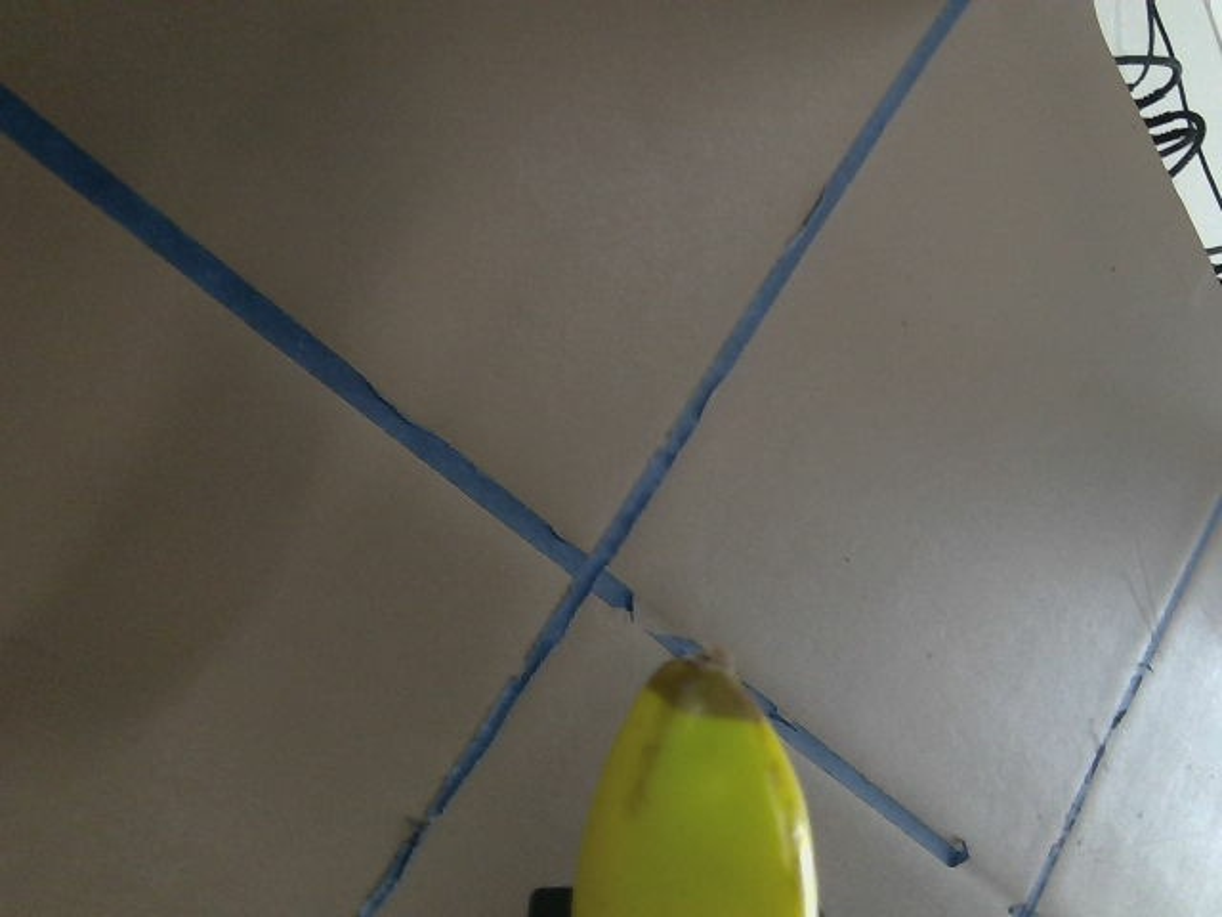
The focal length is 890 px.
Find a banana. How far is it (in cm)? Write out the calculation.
Position in the image: (697, 830)
Opposite edges: (598, 787), (799, 787)
Apparent size = 799 − 598 = 201 px
Actual size ≈ 3.1 cm
Distance = focal length × actual size / apparent size = 890 × 3.1 / 201 = 13.7 cm
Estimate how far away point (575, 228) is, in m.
0.318
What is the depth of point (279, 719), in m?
0.283
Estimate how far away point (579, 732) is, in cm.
33.6
